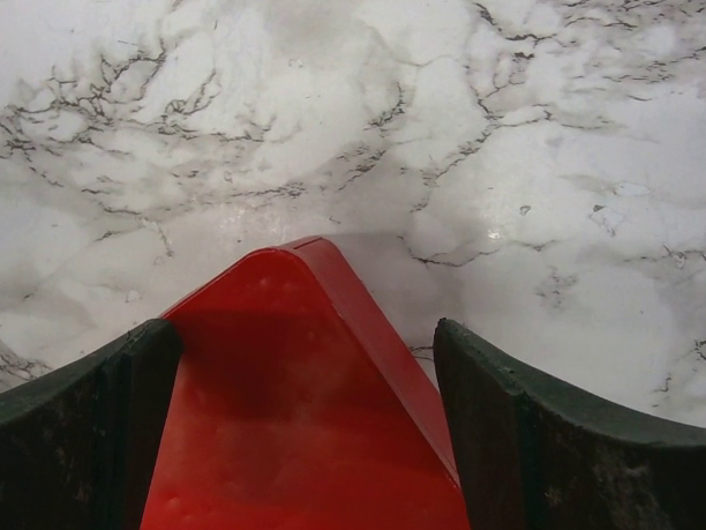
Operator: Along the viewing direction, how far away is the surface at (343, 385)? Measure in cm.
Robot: 14.3
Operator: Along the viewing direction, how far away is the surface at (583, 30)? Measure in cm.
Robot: 18.8
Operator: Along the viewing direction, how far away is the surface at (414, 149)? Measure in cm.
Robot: 20.1
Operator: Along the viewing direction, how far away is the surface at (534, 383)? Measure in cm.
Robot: 9.5
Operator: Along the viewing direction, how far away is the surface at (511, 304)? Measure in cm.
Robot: 20.4
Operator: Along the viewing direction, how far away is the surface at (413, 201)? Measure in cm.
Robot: 20.3
